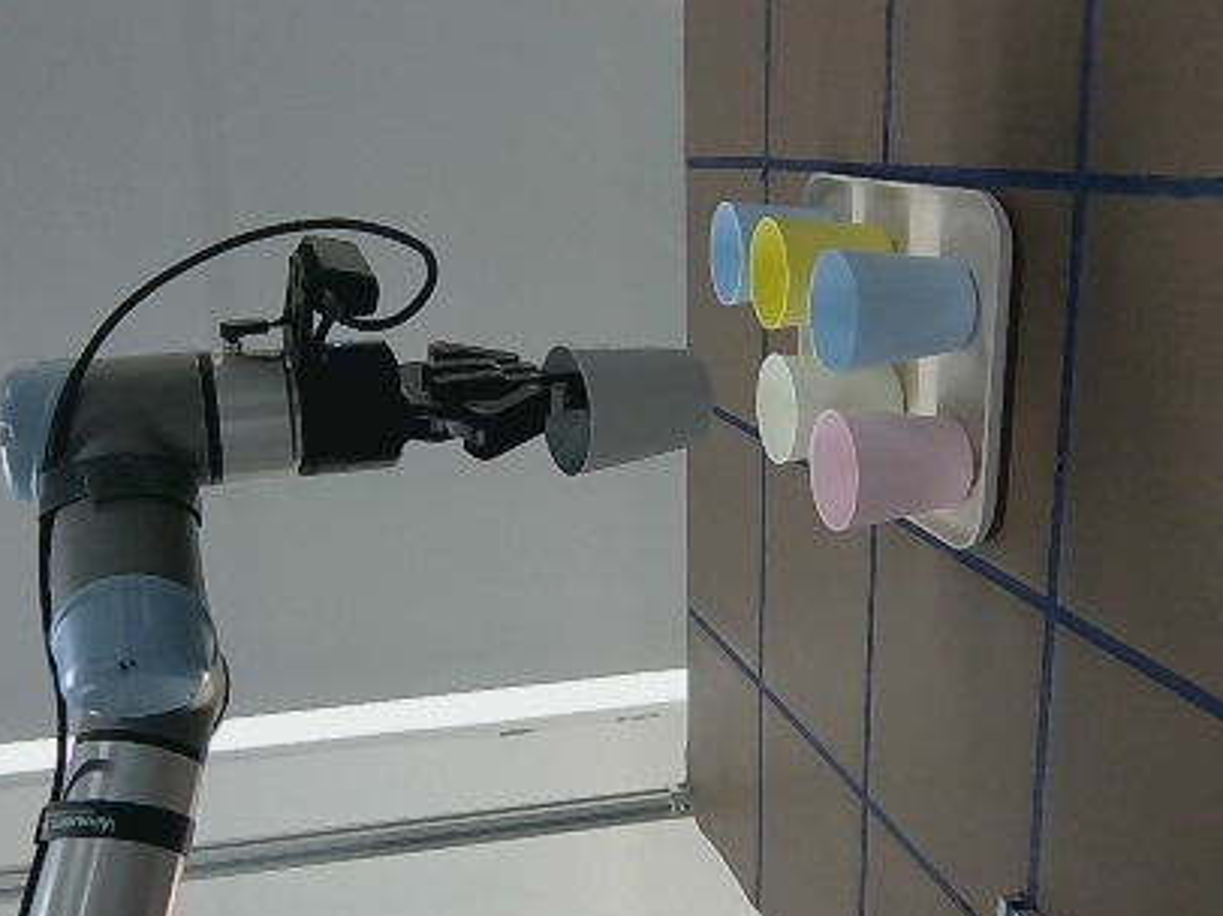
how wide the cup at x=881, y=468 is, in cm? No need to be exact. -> roughly 6 cm
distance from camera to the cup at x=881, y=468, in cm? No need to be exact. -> Depth: 84 cm.
